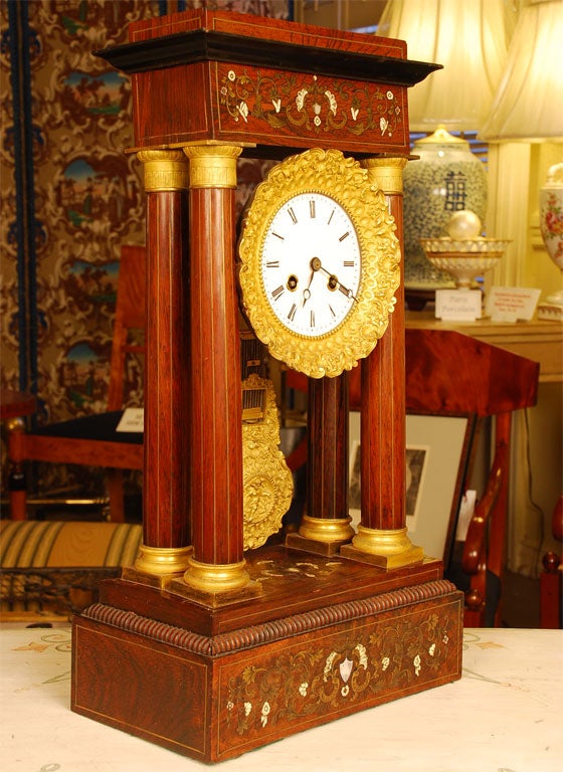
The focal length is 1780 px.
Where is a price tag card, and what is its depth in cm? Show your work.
Position in the image: (511, 303)
Edge pixels: (485, 306), (539, 299)
Size in the image = sqrt((539 - 485)^2 + (306 - 299)^2) = 54 px
Real size: about 7.0 cm
Depth = focal length * real size / size in the image = 1780 * 7.0 / 54 = 230.7 cm
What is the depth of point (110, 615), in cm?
132.2
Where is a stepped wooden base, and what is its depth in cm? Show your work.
Position in the image: (262, 658)
Edge pixels: (72, 686), (461, 628)
Size in the image = sqrt((461 - 72)^2 + (686 - 628)^2) = 393 px
Real size: about 28.8 cm
Depth = focal length * real size / size in the image = 1780 * 28.8 / 393 = 130.4 cm
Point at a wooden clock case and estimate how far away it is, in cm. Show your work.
Position in the image: (192, 568)
Edge pixels: (252, 20), (262, 744)
Size in the image = sqrt((262 - 252)^2 + (744 - 20)^2) = 724 px
Real size: about 53.0 cm
Depth = focal length * real size / size in the image = 1780 * 53.0 / 724 = 130.3 cm
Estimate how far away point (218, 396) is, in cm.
126.4
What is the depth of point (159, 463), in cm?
132.8
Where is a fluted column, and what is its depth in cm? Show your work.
Position in the image: (214, 374)
Edge pixels: (211, 145), (217, 591)
Size in the image = sqrt((217 - 211)^2 + (591 - 145)^2) = 446 px
Real size: about 31.8 cm
Depth = focal length * real size / size in the image = 1780 * 31.8 / 446 = 126.9 cm
